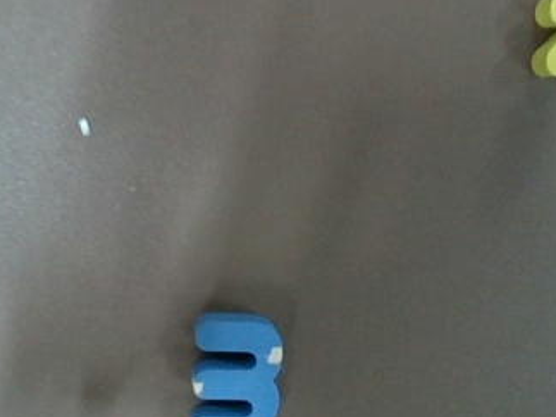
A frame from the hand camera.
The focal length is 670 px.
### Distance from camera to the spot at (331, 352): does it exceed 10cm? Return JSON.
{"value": true}

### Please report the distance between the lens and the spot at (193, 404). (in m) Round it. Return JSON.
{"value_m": 0.19}

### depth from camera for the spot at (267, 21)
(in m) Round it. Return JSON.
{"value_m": 0.17}

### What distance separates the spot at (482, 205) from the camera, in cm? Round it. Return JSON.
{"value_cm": 19}

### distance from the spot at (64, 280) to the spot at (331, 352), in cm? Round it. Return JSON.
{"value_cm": 8}

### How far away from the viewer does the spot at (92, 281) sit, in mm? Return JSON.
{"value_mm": 175}

